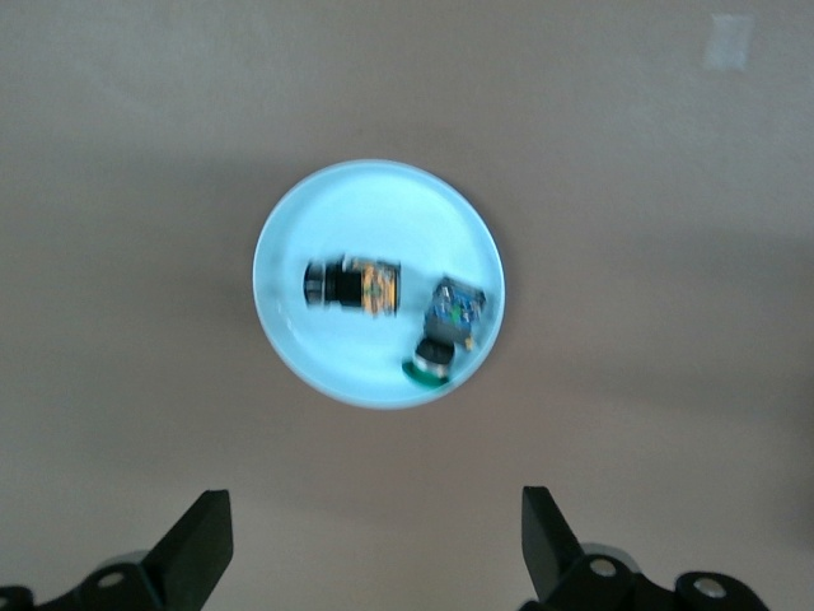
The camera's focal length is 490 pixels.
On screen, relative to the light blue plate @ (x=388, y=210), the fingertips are lower.
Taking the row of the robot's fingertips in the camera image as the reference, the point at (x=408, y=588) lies below it.
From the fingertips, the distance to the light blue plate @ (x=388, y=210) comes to 9.1 inches.
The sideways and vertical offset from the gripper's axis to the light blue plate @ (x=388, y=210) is 0.2 inches left and 4.6 inches up.
